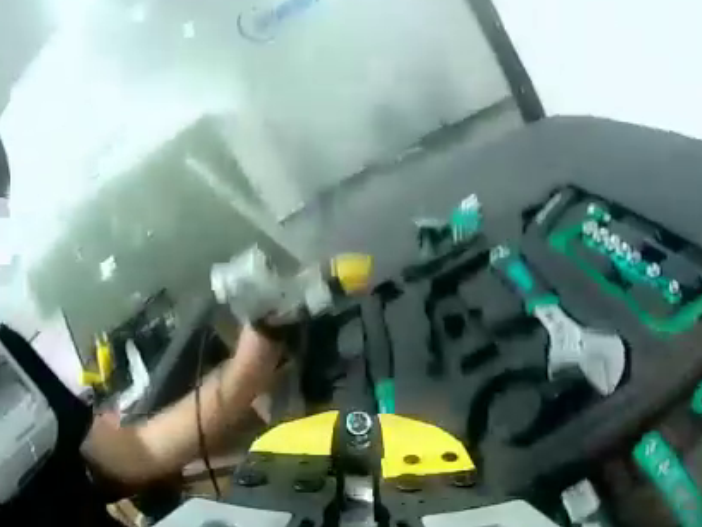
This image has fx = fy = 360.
<question>Can you tell how far pixel (426,81) is from the camera? Tell me briefly.</question>
<answer>Approximately 80.2 cm.</answer>
<question>Can you tell how far pixel (601,229) is from the camera? Tell me briefly.</question>
<answer>Approximately 26.9 cm.</answer>
<question>Can you tell how far pixel (498,122) is from the camera? Tell me briefly.</question>
<answer>Approximately 83.7 cm.</answer>
<question>Can you tell how far pixel (570,119) is from the camera? Tell me briefly.</question>
<answer>Approximately 63.3 cm.</answer>
<question>Can you tell how far pixel (587,400) is from the camera? Tell me briefly.</question>
<answer>Approximately 16.7 cm.</answer>
<question>Can you tell how far pixel (488,201) is from the camera? Tell me briefly.</question>
<answer>Approximately 52.9 cm.</answer>
<question>Give the 3D distance separating pixel (587,400) and pixel (601,229). Tell me briefly.</question>
<answer>About 17.5 cm apart.</answer>
<question>Give me the direct distance from pixel (426,81) to pixel (423,55). Tell me briefly.</question>
<answer>They're about 6.8 cm apart.</answer>
